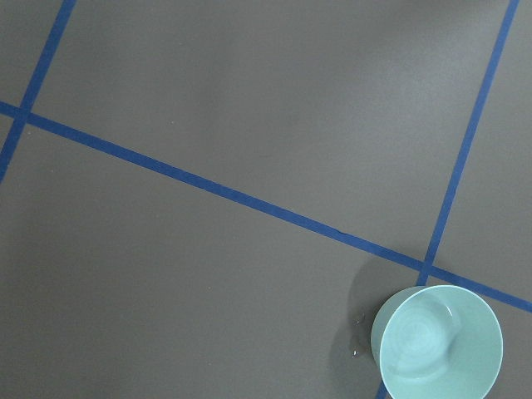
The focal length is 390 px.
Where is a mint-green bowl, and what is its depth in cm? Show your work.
Position in the image: (436, 336)
Endpoints: (371, 342), (502, 342)
Size in the image = 502 - 371 = 131 px
True size ≈ 11.7 cm
Distance from the camera = focal length × true size / size in the image = 390 × 11.7 / 131 = 34.8 cm
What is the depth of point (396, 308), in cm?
33.4
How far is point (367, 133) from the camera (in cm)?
37.6
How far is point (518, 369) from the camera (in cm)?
39.9
